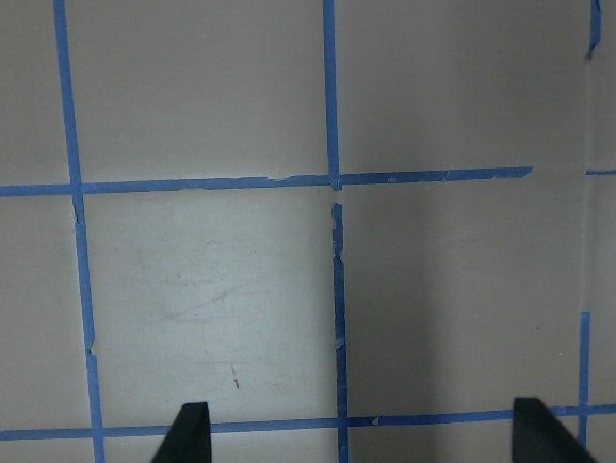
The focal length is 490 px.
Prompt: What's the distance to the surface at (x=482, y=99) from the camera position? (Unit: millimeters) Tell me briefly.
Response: It's roughly 454 millimeters from the lens.

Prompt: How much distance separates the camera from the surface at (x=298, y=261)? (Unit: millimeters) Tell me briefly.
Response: 472 millimeters from the camera.

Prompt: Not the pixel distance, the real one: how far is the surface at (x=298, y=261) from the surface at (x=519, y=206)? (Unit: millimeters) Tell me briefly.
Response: About 216 millimeters.

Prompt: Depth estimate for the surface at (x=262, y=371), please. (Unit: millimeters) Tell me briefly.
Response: That's 485 millimeters.

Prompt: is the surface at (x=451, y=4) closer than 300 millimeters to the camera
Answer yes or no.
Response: no

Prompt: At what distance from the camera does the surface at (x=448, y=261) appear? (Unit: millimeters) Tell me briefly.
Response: That's 472 millimeters.

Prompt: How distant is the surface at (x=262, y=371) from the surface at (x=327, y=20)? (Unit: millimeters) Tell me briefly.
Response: I'd say 335 millimeters.

